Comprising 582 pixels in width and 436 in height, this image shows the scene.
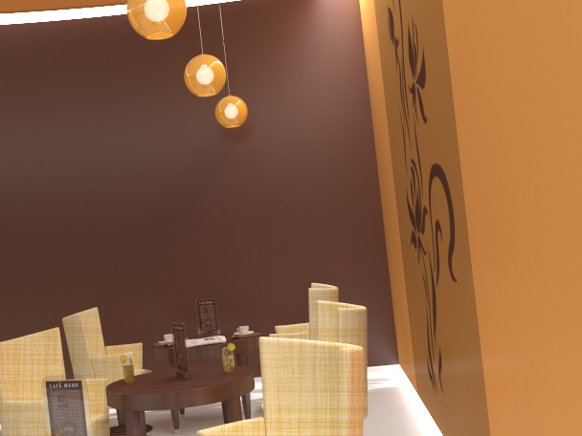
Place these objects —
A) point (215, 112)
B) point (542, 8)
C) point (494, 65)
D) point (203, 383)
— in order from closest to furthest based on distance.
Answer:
1. point (542, 8)
2. point (494, 65)
3. point (203, 383)
4. point (215, 112)

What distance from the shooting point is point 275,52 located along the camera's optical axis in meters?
8.37

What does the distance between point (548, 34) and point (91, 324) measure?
553 centimetres

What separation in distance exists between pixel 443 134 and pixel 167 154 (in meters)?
4.66

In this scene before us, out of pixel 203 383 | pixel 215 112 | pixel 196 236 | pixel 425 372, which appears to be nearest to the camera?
pixel 203 383

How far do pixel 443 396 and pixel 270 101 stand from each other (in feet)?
13.3

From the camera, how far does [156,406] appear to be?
4.50 metres

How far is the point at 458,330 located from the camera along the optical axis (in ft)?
14.0

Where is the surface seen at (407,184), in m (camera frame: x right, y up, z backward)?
(0.78, 0.23, -5.86)

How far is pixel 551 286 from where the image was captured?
2.45m

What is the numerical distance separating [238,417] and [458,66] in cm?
228

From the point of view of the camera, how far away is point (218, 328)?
6.85 meters

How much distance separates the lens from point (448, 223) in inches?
166

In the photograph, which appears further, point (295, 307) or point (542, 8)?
point (295, 307)

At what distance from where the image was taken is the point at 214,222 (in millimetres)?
8318

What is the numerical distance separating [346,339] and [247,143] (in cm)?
394

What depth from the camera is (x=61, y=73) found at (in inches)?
323

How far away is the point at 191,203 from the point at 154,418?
218cm

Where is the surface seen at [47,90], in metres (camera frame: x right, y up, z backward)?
(-2.38, 1.25, -8.17)

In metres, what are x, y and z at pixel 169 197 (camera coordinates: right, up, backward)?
(-1.19, 0.20, -8.30)

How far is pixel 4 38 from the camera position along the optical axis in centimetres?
810

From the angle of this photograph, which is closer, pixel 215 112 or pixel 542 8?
pixel 542 8

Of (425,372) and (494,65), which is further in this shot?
(425,372)
